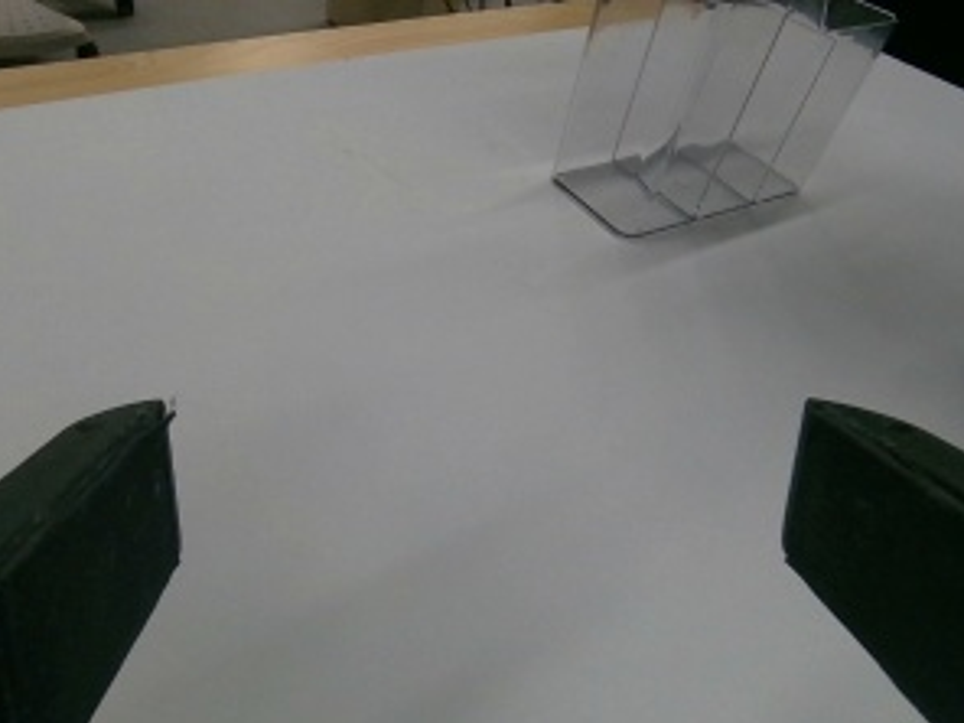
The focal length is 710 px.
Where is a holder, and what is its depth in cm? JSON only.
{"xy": [711, 112], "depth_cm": 28.3}
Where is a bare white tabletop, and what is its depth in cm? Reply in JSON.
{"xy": [369, 405], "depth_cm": 23.7}
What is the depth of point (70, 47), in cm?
161.0
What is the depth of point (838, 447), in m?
0.087
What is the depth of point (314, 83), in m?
0.397
